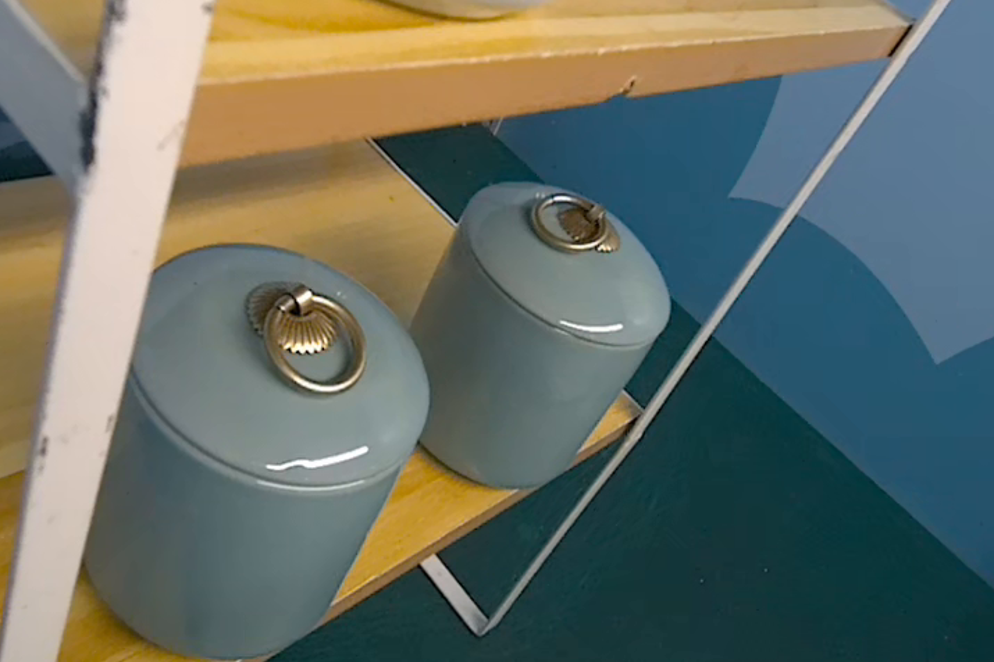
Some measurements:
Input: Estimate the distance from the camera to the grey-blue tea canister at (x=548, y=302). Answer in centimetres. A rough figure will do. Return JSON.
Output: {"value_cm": 28}
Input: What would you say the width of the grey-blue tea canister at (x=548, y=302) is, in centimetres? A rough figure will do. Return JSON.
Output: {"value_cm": 7}
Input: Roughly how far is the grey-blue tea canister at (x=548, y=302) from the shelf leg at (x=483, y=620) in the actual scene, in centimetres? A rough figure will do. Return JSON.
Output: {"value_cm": 25}
